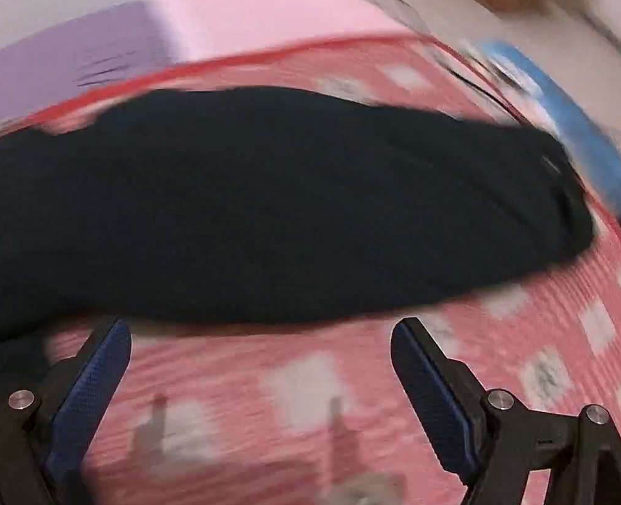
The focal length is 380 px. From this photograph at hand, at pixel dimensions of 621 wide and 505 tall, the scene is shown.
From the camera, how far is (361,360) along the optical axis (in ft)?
0.759

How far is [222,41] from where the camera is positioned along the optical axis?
391 mm

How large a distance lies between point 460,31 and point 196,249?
1.721 meters

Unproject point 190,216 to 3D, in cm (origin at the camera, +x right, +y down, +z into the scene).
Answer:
(-7.3, -2.1, 22.3)

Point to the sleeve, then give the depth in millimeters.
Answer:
[275, 202], 242 millimeters

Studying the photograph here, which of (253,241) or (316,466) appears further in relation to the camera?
(253,241)

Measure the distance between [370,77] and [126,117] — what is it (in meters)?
0.266

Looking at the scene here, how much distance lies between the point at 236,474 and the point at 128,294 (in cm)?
12.3

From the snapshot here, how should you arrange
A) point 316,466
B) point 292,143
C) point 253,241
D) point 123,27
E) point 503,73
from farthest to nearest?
point 503,73 → point 123,27 → point 292,143 → point 253,241 → point 316,466

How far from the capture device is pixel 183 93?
0.265m

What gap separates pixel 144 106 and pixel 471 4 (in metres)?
2.090

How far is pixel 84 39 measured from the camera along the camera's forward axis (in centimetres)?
37.9

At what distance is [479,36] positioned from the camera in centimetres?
141.9

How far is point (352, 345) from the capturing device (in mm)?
236

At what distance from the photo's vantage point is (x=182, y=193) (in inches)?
8.91

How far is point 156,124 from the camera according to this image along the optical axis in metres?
0.240

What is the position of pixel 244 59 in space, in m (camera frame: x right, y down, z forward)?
(-0.069, -0.211, 0.374)

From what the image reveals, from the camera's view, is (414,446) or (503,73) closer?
(414,446)

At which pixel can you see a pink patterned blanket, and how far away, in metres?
(552, 356), 0.246 metres
